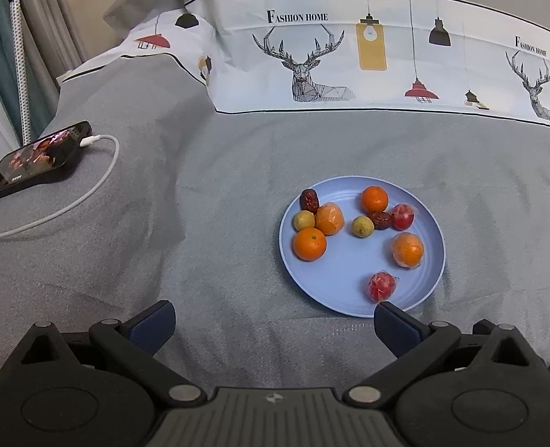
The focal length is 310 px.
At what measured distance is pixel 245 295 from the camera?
32.8cm

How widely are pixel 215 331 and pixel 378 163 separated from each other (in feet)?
1.10

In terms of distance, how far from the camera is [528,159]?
433 millimetres

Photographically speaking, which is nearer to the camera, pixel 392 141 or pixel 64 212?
pixel 64 212

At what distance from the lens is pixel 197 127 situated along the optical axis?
1.528 feet

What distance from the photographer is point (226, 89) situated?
56.7 centimetres

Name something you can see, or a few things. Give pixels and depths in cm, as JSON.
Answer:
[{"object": "phone", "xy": [39, 158], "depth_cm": 24.8}, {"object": "soft grey bedspread", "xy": [203, 185], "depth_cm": 42.7}]

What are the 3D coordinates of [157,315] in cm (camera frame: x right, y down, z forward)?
(-4.9, 3.8, 11.7)

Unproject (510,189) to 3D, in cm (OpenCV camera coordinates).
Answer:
(39.0, -5.9, 39.6)

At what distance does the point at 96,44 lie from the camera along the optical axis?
74.8 cm

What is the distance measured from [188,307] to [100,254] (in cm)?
12.3

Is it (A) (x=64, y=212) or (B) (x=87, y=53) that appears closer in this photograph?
(A) (x=64, y=212)

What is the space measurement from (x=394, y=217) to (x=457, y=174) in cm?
17.3

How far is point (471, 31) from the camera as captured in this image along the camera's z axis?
1.635ft

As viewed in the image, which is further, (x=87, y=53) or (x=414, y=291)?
(x=87, y=53)

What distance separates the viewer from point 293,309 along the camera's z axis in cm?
31.2

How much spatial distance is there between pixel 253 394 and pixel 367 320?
10.56 inches

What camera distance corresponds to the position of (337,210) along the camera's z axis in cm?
36.5
